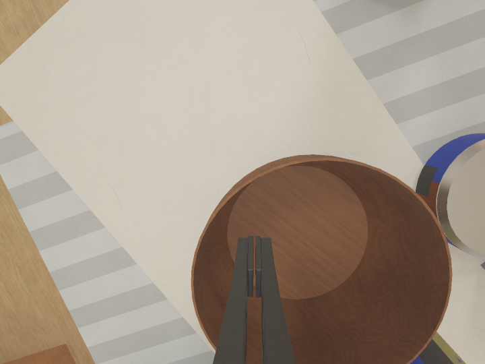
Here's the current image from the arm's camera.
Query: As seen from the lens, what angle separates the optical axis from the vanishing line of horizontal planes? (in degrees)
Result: 80
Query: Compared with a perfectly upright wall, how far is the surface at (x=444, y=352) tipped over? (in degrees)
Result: 0
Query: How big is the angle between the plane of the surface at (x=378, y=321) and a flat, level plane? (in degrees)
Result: 84
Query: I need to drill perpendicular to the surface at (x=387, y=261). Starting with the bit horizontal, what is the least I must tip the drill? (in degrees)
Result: 13
